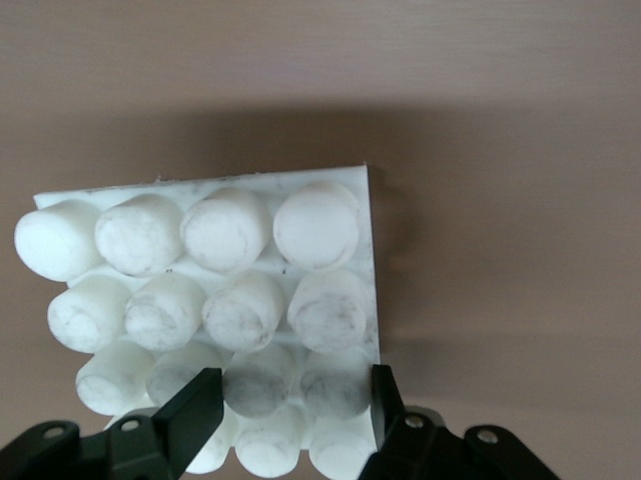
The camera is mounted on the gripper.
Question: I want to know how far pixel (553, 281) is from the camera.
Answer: 14 centimeters from the camera.

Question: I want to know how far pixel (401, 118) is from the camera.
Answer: 13 centimeters from the camera.

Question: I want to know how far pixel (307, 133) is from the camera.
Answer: 13 centimeters from the camera.

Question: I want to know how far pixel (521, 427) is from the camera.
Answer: 17 centimeters from the camera.

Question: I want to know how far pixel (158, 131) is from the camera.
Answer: 14 centimeters from the camera.

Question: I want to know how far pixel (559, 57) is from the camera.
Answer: 12 centimeters from the camera.

